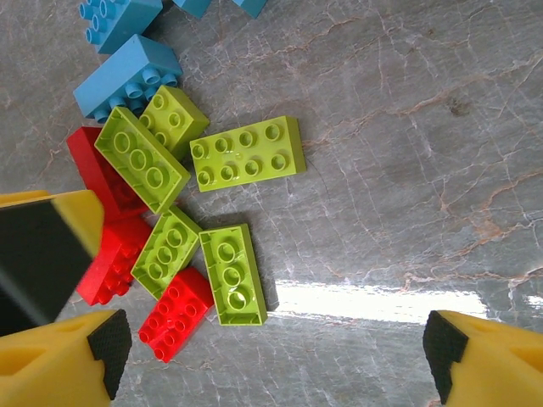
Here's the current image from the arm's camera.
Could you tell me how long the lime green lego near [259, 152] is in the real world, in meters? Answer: Best guess, 0.066 meters.
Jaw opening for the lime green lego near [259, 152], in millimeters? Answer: Somewhere near 30 millimeters.
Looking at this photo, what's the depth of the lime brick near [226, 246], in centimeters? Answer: The lime brick near [226, 246] sits about 21.3 centimeters away.
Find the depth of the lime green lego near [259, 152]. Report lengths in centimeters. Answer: Around 18.3 centimeters.
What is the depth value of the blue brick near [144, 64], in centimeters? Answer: Looks like 18.8 centimeters.
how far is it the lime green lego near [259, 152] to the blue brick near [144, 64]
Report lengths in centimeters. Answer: I'd say 8.4 centimeters.
